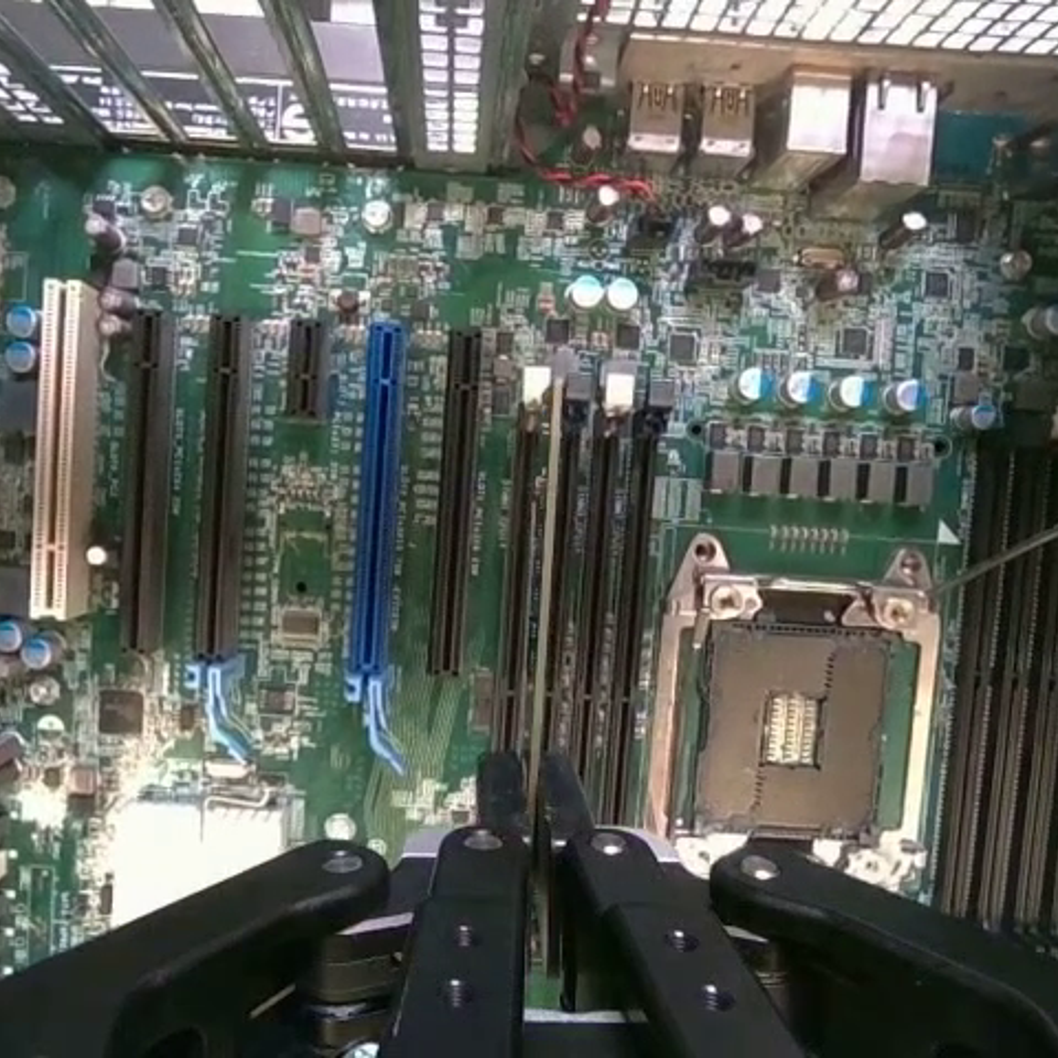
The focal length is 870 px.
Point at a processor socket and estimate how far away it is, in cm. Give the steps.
Pixel: (792, 728)
Endpoints: (656, 683), (933, 701)
Apparent size = √((933 - 656)² + (701 - 683)²) = 278 px
True size ≈ 7.7 cm
Depth = focal length × true size / apparent size = 870 × 7.7 / 278 = 24.1 cm
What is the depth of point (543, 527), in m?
0.23
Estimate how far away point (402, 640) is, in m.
0.23
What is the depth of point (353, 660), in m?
0.22
